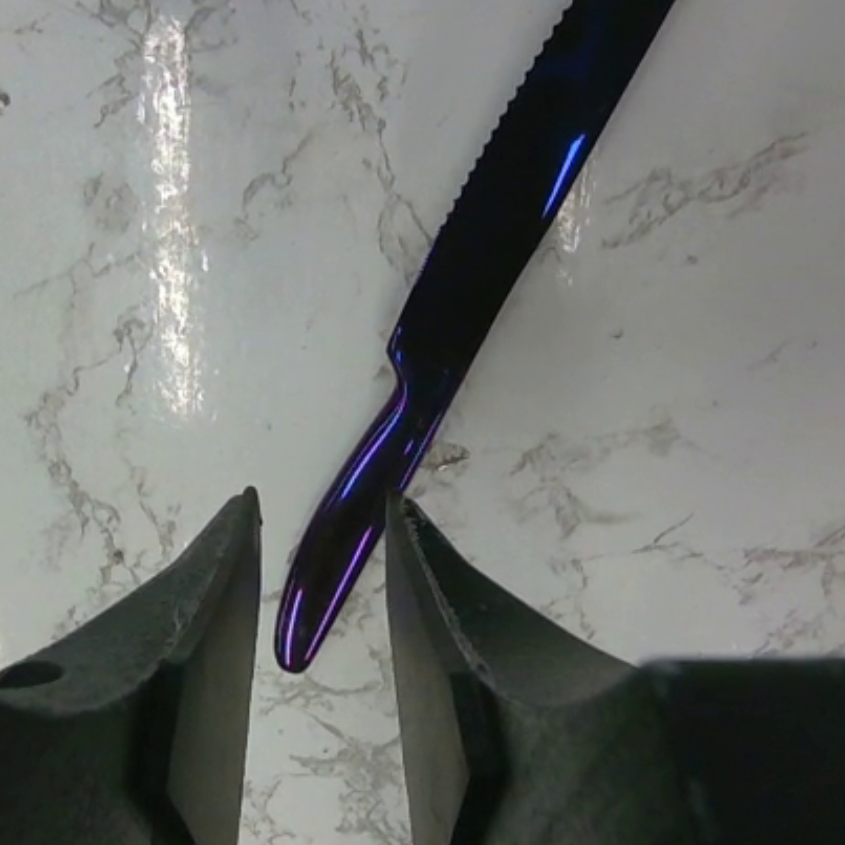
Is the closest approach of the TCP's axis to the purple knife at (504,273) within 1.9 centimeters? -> No
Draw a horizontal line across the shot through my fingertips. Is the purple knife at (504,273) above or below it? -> Above
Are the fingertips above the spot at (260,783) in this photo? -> Yes
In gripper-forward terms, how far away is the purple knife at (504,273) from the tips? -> 5.0 centimeters
